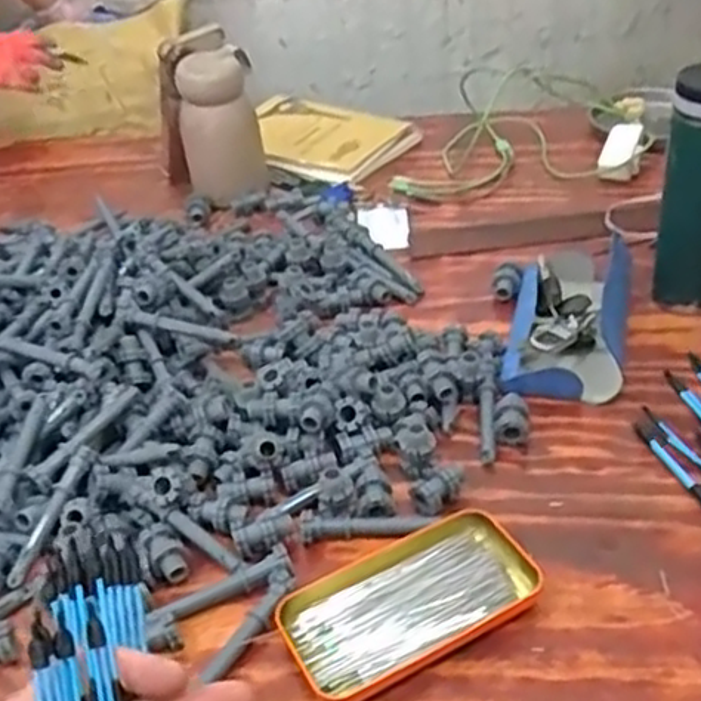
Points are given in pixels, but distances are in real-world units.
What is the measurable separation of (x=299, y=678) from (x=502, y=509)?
173 millimetres

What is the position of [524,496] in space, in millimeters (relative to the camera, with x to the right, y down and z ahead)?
(116, 97, 589)

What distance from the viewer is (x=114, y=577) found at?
1.384ft

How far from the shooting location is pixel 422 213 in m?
0.941

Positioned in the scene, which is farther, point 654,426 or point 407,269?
point 407,269

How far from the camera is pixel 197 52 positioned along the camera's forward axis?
0.969 meters

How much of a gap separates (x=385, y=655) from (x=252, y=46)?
1868 mm

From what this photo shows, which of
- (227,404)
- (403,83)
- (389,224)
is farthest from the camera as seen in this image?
(403,83)

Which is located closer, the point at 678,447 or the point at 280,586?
the point at 280,586

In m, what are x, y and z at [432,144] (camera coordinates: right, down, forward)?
(0.101, -0.252, 1.104)

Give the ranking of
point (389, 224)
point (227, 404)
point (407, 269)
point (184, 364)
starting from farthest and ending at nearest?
point (389, 224) > point (407, 269) > point (184, 364) > point (227, 404)

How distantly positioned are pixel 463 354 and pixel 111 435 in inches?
10.46

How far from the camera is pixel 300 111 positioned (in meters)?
1.148

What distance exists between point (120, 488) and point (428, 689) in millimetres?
243

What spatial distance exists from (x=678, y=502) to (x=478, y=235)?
1.267 ft

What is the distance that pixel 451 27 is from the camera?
2.082 meters

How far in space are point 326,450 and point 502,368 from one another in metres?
0.159

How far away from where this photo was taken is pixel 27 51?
1.568 meters

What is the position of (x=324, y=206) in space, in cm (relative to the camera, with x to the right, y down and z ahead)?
(-2.7, -15.0, 94.2)

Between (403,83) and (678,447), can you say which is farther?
(403,83)

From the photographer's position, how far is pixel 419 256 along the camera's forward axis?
2.827ft

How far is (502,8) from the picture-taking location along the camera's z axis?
2.047 m

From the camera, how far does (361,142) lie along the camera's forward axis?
107.0cm
